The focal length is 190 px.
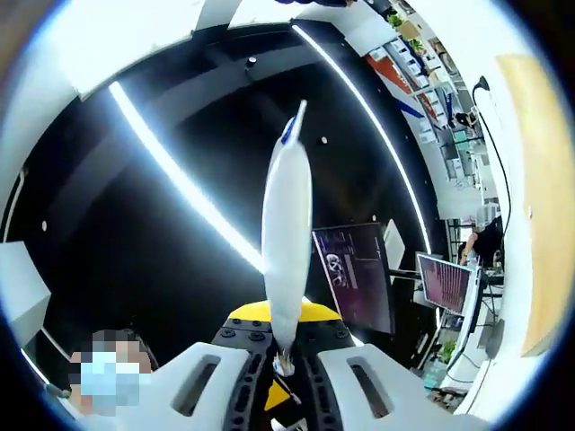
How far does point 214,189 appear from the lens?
1.956m

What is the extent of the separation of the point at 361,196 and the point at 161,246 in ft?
9.704

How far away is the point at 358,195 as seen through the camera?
2.933 metres

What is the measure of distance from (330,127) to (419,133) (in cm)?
331.2

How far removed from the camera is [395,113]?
3.877 m

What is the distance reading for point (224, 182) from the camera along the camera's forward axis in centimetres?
201.0

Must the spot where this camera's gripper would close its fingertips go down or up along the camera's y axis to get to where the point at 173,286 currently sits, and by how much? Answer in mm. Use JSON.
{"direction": "down", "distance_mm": 714}

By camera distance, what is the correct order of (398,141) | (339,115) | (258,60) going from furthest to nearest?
(398,141) → (339,115) → (258,60)

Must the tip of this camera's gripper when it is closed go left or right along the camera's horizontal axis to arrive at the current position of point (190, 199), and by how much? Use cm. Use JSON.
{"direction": "left", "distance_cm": 100.1}

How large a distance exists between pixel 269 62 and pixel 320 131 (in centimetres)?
149.7

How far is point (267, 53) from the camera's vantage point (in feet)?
7.745

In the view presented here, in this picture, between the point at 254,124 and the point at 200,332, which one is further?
the point at 254,124

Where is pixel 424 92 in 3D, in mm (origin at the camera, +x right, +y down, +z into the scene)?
(3355, -2967, 2879)

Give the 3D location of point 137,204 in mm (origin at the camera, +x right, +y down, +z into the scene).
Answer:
(-1539, -116, 1551)

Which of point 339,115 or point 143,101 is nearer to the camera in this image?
point 143,101

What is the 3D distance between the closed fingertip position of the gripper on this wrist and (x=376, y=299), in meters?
0.774

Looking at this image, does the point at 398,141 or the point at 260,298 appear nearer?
the point at 260,298

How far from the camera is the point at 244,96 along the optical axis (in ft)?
7.064

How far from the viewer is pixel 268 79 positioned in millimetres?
2325

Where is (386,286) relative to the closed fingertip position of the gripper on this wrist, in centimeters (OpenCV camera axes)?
(40.3, 23.6, 52.5)

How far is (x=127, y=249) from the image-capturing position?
1.462 meters

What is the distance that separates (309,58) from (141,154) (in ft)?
11.096

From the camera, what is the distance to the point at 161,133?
166.8 centimetres

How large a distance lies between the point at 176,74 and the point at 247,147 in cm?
155.2

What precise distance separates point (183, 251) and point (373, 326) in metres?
1.824

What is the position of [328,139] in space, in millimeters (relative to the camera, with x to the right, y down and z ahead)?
(678, -1182, 2742)

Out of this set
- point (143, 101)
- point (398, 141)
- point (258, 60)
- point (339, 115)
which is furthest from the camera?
point (398, 141)
